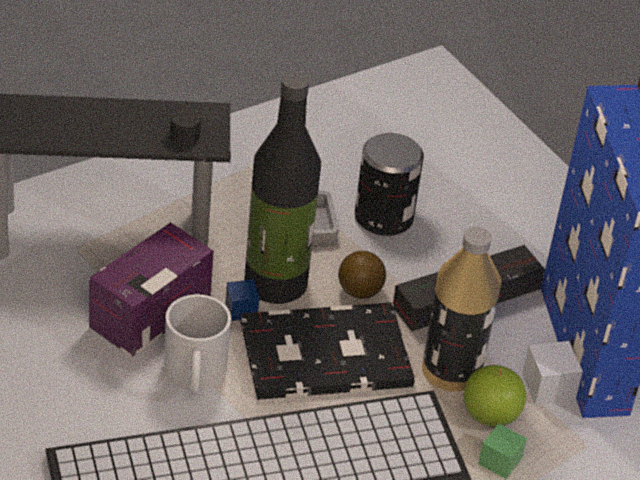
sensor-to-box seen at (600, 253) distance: 1.98 m
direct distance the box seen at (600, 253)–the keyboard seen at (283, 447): 0.40 m
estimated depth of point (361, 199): 2.23 m
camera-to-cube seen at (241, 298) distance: 2.11 m
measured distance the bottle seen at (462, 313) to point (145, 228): 0.44 m
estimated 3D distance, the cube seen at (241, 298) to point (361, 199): 0.22 m
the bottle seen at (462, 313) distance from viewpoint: 1.99 m
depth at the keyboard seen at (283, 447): 1.97 m
